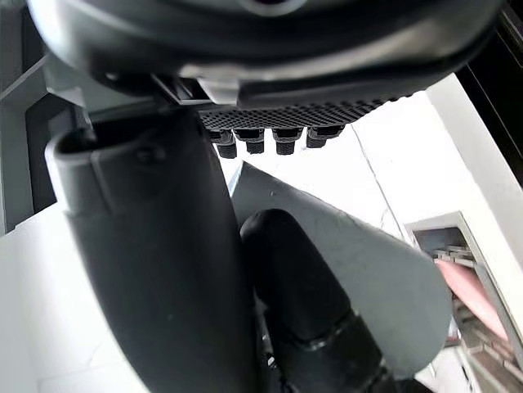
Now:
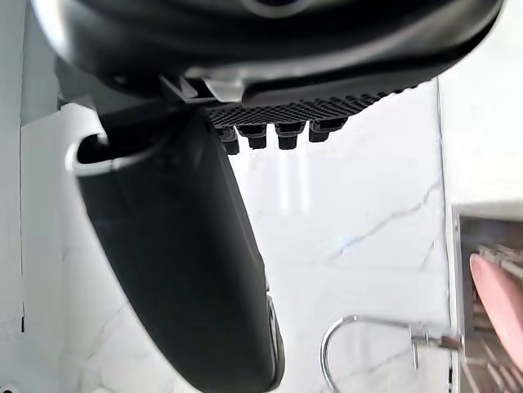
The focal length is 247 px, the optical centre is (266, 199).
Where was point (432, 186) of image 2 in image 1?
[384, 211]
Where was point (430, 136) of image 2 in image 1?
[368, 179]
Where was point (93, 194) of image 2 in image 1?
on the gripper
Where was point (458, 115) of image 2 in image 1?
[382, 162]
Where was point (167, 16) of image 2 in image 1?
on the gripper
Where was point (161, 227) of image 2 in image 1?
on the gripper
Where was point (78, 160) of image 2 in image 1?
on the gripper
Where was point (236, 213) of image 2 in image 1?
on the gripper
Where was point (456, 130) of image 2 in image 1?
[385, 173]
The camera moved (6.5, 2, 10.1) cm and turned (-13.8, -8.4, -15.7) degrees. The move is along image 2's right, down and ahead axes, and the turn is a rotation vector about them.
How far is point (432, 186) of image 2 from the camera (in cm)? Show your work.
Match in image 1: (384, 211)
Lens distortion: small
With the camera's turn undone = (384, 211) rotated by (13.8, 8.4, 15.7) degrees = (432, 190)
Disparity in y = 190 - 186 = 4 px, too small to triangulate
Estimated depth ≈ 65.7 cm
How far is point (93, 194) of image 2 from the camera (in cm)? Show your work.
Match in image 1: it moves with the camera, so can't triangulate
Estimated depth ≈ 4.8 cm
